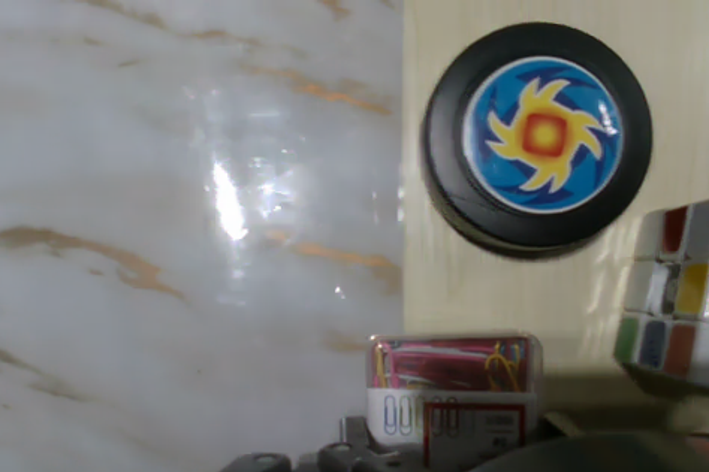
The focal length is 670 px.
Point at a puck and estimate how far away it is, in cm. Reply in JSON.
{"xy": [537, 124], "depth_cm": 21.7}
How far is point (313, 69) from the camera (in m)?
0.381
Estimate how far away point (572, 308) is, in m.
0.247
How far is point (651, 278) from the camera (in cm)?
23.0
